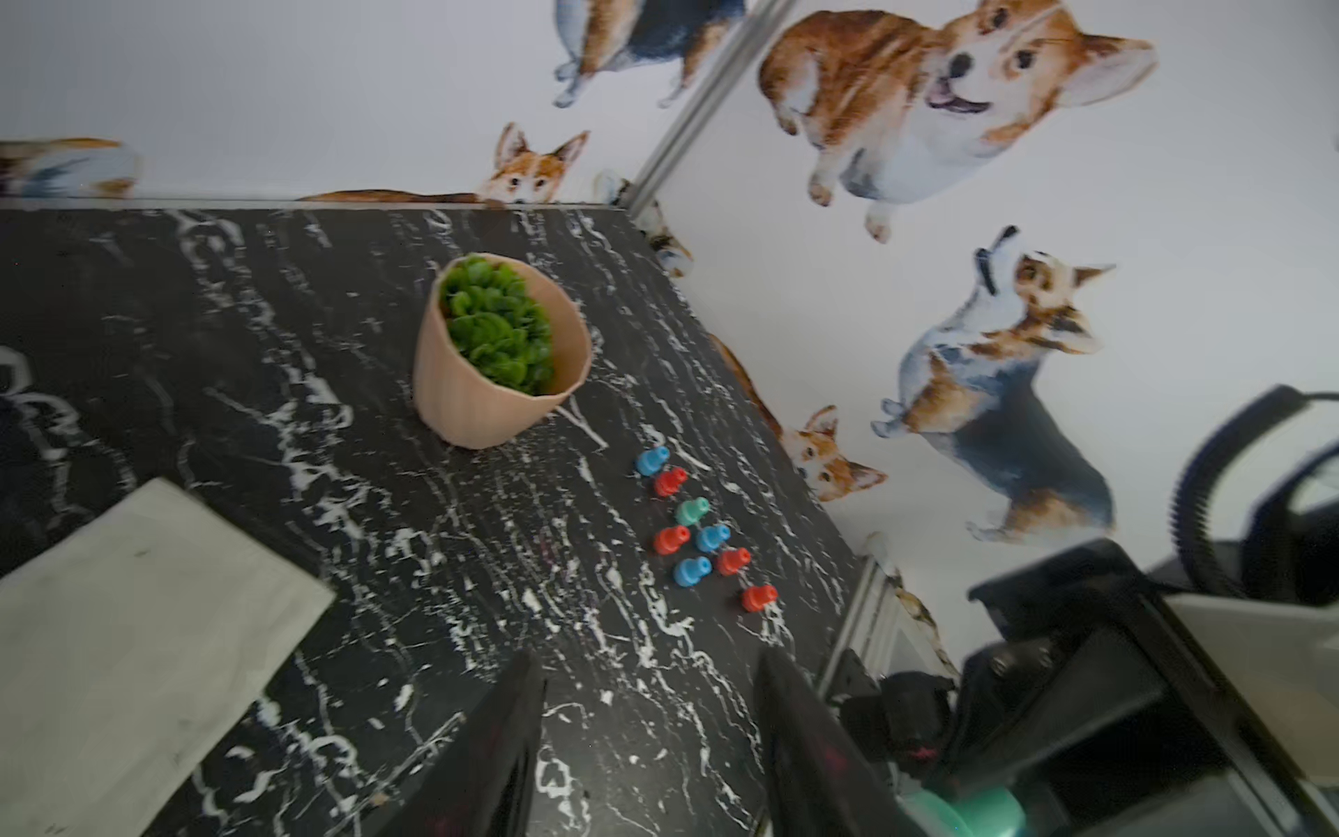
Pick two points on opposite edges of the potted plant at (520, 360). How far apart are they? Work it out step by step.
Real size ≈ 13.4 cm
Edge pixels: (419, 335), (585, 377)
Size in pixels = √((585 − 419)² + (377 − 335)²) = 171 px
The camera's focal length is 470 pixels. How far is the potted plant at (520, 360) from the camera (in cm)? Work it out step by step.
Distance from the camera = focal length × real size ÷ size in pixels = 470 × 13.4 ÷ 171 = 36.8 cm
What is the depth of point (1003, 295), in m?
0.606
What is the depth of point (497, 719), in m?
0.072
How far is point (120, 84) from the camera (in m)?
0.329
